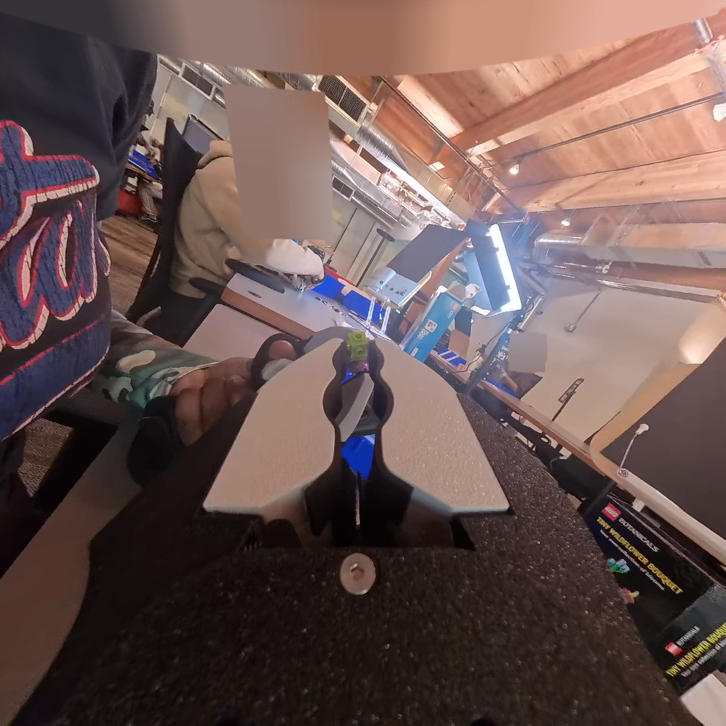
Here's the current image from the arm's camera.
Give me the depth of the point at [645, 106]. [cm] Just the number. 264.7
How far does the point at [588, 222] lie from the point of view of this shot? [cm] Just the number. 417.2
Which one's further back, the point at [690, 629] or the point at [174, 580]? point at [690, 629]
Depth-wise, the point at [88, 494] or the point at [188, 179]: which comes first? point at [88, 494]
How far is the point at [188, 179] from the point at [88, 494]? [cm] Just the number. 97.6
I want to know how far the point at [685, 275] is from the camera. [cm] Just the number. 395.9
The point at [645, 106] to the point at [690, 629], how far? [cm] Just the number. 403.1
